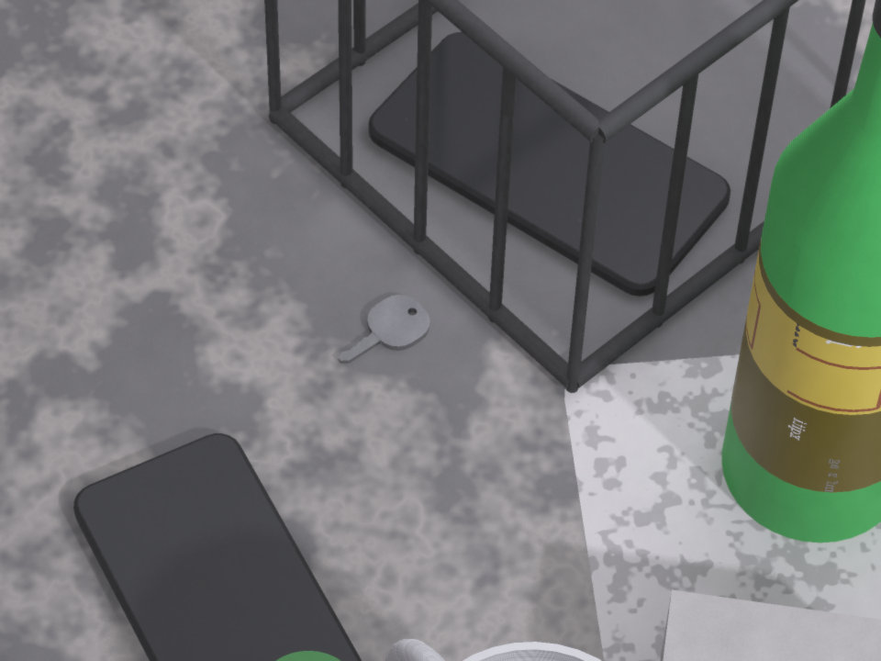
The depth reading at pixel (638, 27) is 4.5 feet.
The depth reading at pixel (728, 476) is 4.0 feet.
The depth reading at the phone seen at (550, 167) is 4.3 feet.
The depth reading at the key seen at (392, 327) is 4.2 feet.
